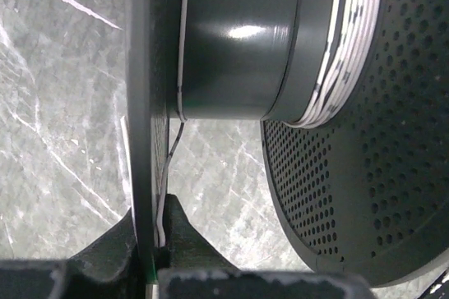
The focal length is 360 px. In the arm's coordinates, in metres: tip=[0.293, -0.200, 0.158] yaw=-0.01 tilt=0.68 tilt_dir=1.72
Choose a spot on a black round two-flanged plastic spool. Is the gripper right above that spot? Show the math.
Black round two-flanged plastic spool: pixel (396, 181)
Going straight down, the gripper lands at: (192, 140)
Error right in the picture ≈ 0.073 m
Error up in the picture ≈ 0.023 m (as if seen from straight overhead; perspective puts the point's pixel below the landing spot)
Picture right, in the arm's axes = (cos(yaw), sin(yaw)) = (cos(-0.01), sin(-0.01)) = (1.000, -0.010)
Picture up, in the arm's axes = (-sin(yaw), cos(yaw)) = (0.010, 1.000)
Move = error right × picture right + error up × picture up = 0.073 × (1.000, -0.010) + 0.023 × (0.010, 1.000) = (0.073, 0.022) m
Goal = tip + move = (0.293, -0.200) + (0.073, 0.022) = (0.366, -0.178) m
Length of the move = √(0.073² + 0.022²) = 0.076 m
Lined up (within 0.02 m)? 0.076 ≥ 0.02, so no
